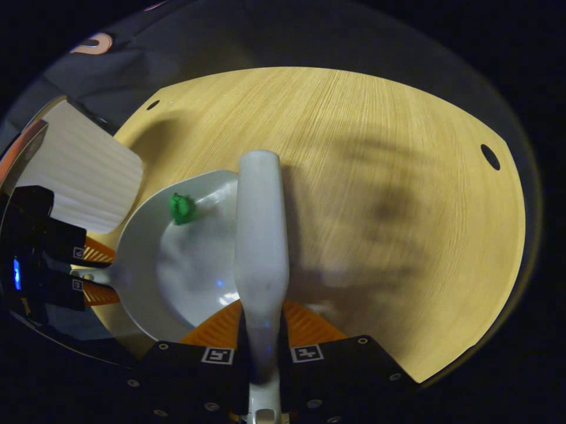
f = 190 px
Input: Is the dustpan seen at (183, 265) less than 9 cm out from the lens? (Y/N)
Output: N
Input: How far is the point at (194, 150) from where the picture was taken (centimetres)?
Output: About 23.0 cm
Input: is the camera less than 40 cm away from the point at (366, 224)
(Y/N)
Output: Y
